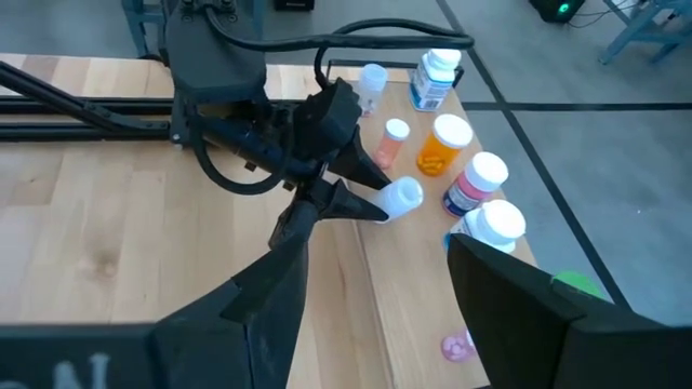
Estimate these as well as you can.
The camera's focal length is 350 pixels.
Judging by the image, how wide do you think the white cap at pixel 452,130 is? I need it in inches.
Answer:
Close to 1.8 in.
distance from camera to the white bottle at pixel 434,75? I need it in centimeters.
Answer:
Maybe 43.7 cm.
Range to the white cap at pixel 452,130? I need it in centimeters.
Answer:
It's 38.2 cm away.
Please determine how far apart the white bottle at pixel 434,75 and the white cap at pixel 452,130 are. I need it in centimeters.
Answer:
Roughly 9.7 cm in a straight line.
